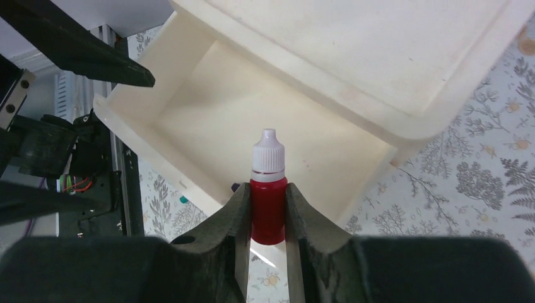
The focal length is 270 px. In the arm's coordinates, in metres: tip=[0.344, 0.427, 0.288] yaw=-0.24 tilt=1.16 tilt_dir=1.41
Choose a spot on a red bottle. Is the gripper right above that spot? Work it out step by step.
Red bottle: at (268, 179)
Where the gripper would land: (268, 188)
Offset right in the picture ≈ 0.004 m
Offset up in the picture ≈ 0.002 m
Picture right, in the arm's axes = (cos(yaw), sin(yaw)) = (cos(-0.24), sin(-0.24)) = (0.971, -0.238)
Picture up, in the arm's axes = (-sin(yaw), cos(yaw)) = (0.238, 0.971)
Move = offset right · picture right + offset up · picture up = 0.004 · (0.971, -0.238) + 0.002 · (0.238, 0.971) = (0.004, 0.001) m
New position = tip + move = (0.344, 0.427) + (0.004, 0.001) = (0.348, 0.428) m
Distance to move = √(0.004² + 0.001²) = 0.004 m
Lined up (within 0.02 m)? 0.004 < 0.02, so yes
